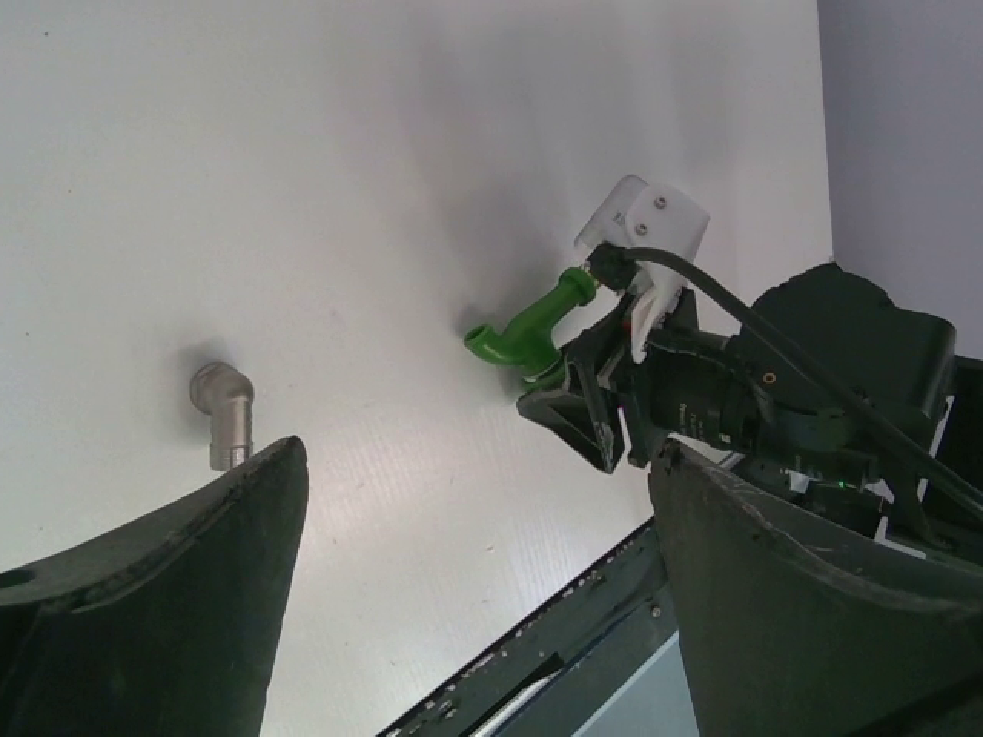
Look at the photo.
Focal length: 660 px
If I poke the left side of the grey elbow fitting at x=221, y=392, as seen in the image, does it move closer to the green tap at x=521, y=346? Answer: Yes.
If someone meant to list the green tap at x=521, y=346 and the grey elbow fitting at x=221, y=392 from left to right but mistakenly went right to left, which would they name first, the green tap at x=521, y=346 or the grey elbow fitting at x=221, y=392? Answer: The green tap.
